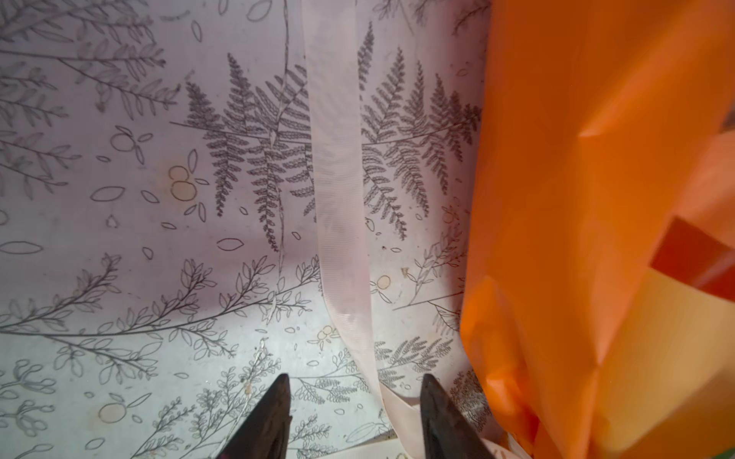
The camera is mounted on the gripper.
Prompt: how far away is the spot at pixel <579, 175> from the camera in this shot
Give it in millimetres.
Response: 79 mm

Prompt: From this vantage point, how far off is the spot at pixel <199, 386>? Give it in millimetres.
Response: 121 mm

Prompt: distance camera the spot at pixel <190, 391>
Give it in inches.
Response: 4.7 in

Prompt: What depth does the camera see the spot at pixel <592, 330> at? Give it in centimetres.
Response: 8.6 cm

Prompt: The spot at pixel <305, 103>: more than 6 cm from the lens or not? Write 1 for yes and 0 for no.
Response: 1

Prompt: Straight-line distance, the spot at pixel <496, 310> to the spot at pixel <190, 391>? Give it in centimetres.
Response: 15.0 cm

